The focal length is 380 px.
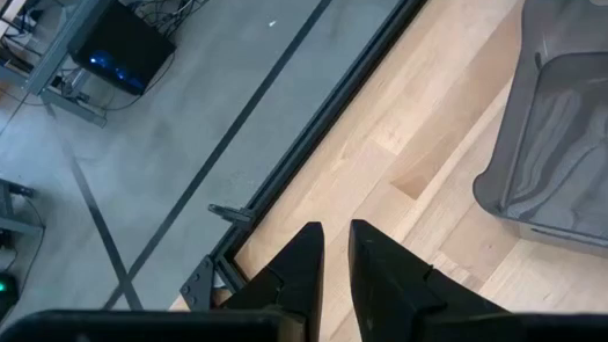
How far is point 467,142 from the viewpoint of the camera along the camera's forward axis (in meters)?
0.372

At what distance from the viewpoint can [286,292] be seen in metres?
0.065

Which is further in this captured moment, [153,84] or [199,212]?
[153,84]

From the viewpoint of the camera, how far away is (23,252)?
2.934 m

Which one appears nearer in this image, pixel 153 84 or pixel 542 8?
pixel 542 8

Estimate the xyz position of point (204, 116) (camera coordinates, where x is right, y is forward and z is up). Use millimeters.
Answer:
(-597, 2235, 325)

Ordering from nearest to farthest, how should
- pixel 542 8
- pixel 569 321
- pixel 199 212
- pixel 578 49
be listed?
1. pixel 569 321
2. pixel 542 8
3. pixel 578 49
4. pixel 199 212

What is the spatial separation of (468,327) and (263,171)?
1.752 meters

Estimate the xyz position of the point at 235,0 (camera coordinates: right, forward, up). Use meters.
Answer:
(-0.467, 2.554, 1.158)

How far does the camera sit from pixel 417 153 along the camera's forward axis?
0.397 metres

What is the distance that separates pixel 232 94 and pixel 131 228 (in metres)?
1.010

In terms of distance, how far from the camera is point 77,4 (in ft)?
7.974

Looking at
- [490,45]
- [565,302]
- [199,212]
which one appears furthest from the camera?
[199,212]

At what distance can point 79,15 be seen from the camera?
96.16 inches

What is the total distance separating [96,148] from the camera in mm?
2885

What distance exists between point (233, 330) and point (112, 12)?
2945mm

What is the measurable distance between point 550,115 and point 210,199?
1750 millimetres

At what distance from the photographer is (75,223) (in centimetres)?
264.0

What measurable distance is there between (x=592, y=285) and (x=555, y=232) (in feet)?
0.238

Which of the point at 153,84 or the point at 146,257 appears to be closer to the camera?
the point at 146,257

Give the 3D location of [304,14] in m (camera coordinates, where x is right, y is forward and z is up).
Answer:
(-0.002, 2.075, 0.860)

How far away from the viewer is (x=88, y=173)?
9.221 ft

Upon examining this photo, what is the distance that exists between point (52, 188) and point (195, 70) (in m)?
1.695
